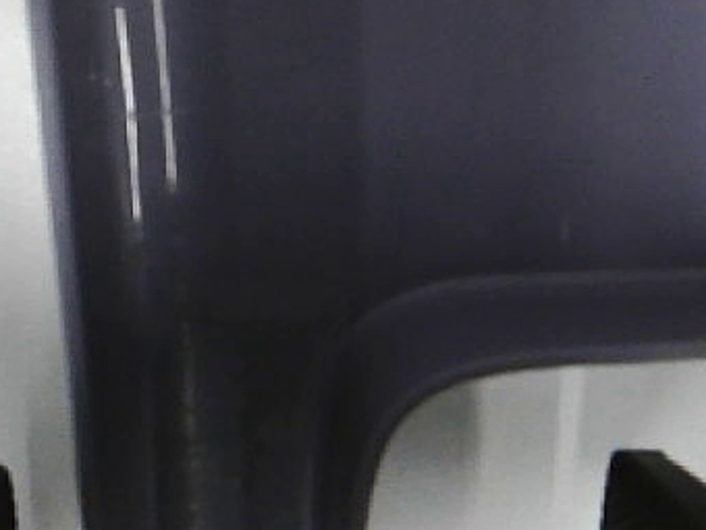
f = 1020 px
**Tell me the distance between the camera and pixel (65,441).**
Approx. 12.9 cm.

**What's the depth of the pan seen at (432,80) in this frame?**
Approx. 12.1 cm.

**For this image, is pixel (254,125) less than 8 cm away from the camera? Reply YES or NO.**
NO.

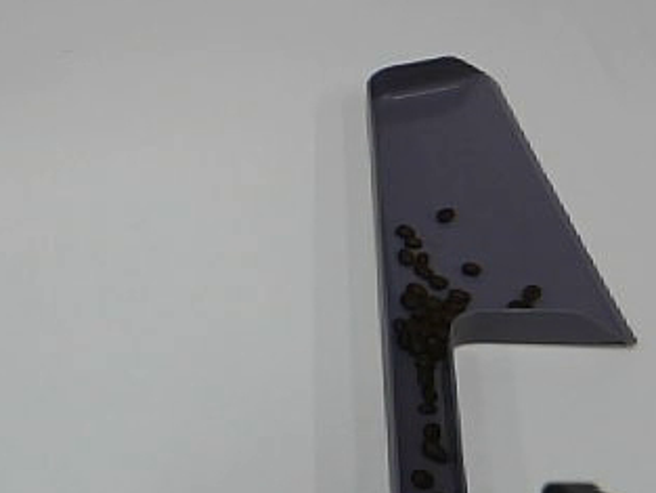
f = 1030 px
**Tell me the distance between the camera and the grey dustpan seen at (476,219).**
Approx. 53.5 cm.

**What's the depth of the white table seen at (80,252) in this frame?**
Approx. 50.2 cm.

**For this image, is pixel (382,43) less than 100 cm away from the camera? Reply YES or NO.**
YES.

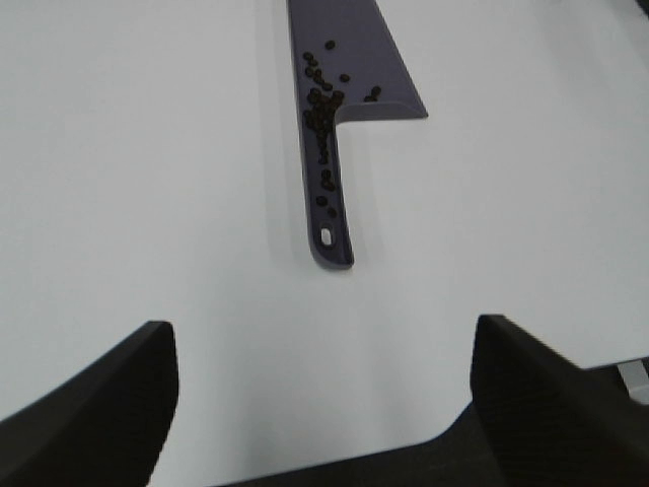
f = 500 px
**Tell me the distance between the camera and the handle channel seen at (327,182).**
Approx. 38.7 cm.

**What's the depth of pixel (345,93) in this frame?**
Approx. 43.5 cm.

**For this image, is pixel (466,418) less than 50 cm away from the camera? Reply YES or NO.**
YES.

